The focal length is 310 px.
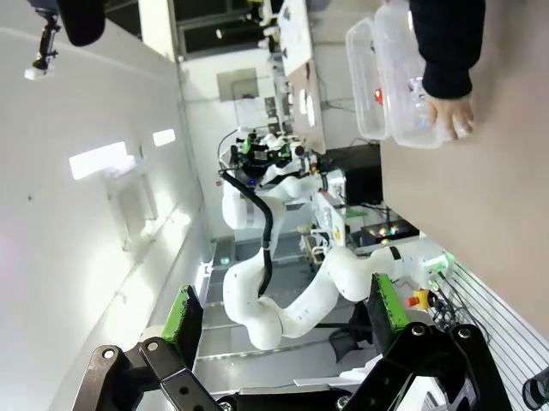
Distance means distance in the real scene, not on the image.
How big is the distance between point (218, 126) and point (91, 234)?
4138 mm

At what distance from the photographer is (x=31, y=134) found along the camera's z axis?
5.597ft

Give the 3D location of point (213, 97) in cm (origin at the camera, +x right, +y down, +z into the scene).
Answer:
(-124.0, -229.8, 590.1)

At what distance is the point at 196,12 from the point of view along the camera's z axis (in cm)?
530.7

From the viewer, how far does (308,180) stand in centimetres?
216.0

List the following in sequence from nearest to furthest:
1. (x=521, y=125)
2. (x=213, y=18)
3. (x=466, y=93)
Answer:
(x=521, y=125) < (x=466, y=93) < (x=213, y=18)

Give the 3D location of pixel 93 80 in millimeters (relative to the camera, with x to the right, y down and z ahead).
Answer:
(-1855, -1341, 2627)

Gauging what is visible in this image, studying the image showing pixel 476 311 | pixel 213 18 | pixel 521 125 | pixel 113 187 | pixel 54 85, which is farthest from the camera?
pixel 213 18

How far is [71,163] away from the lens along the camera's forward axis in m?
2.210

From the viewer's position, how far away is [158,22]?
4682 mm

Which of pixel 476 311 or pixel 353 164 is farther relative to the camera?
pixel 353 164

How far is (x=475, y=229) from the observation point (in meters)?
0.575

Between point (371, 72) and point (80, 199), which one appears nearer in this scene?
point (371, 72)

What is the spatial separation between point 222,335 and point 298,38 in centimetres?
390.6

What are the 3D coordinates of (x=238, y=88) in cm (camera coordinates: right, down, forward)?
(-74.2, -247.4, 592.1)

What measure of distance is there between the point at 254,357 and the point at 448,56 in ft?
13.304

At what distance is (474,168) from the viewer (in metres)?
0.548

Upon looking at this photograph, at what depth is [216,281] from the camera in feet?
18.045

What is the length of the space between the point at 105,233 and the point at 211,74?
172.02 inches

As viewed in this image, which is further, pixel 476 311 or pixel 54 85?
pixel 54 85

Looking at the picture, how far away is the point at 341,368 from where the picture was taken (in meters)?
3.305

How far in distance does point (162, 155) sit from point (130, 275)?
2.115 m

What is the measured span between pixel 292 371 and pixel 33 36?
4.323 metres
